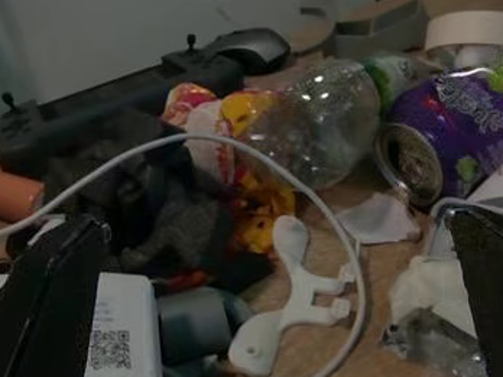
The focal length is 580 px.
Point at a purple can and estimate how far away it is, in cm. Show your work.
Location: (460, 124)
Edge pixels: (427, 81), (502, 163)
Span in the image = sqrt((502 - 427)**2 + (163 - 81)**2) = 111 px
Physical span ~ 5.9 cm
Distance = focal length * physical span / span in the image = 580 * 5.9 / 111 = 30.8 cm
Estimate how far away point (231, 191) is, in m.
0.341
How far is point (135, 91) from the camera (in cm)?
43.9
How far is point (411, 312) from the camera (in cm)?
22.6
